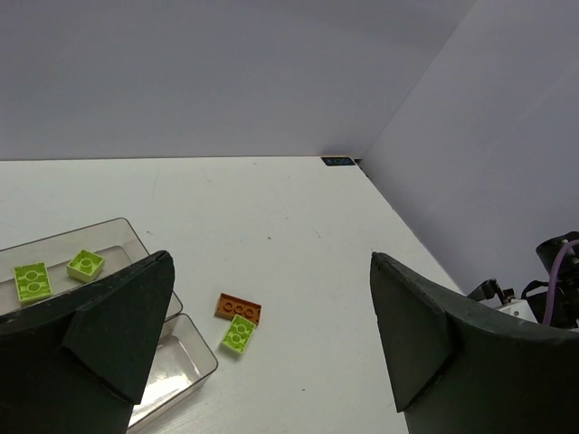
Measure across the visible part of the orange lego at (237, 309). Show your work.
Physical size ≈ 6.4 cm
Edge pixels: (217, 304), (260, 316)
Size in the image = √((260 − 217)² + (316 − 304)²) = 45 px
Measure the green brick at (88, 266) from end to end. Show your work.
Physical size ≈ 3.7 cm
Edge pixels: (72, 260), (100, 272)
Size in the image = √((100 − 72)² + (272 − 260)²) = 30 px
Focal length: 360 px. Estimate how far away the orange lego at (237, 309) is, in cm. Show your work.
Depth = focal length × physical size ÷ size in the image = 360 × 6.4 ÷ 45 = 51.2 cm
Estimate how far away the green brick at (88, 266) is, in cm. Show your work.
Depth = focal length × physical size ÷ size in the image = 360 × 3.7 ÷ 30 = 44.4 cm
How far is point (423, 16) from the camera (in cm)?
70.2
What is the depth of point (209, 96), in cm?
61.0
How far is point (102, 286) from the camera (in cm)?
10.1
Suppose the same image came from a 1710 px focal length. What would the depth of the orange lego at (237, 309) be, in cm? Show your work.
Depth = focal length × physical size ÷ size in the image = 1710 × 6.4 ÷ 45 = 243.2 cm
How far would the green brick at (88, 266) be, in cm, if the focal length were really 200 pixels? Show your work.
Depth = focal length × physical size ÷ size in the image = 200 × 3.7 ÷ 30 = 24.7 cm
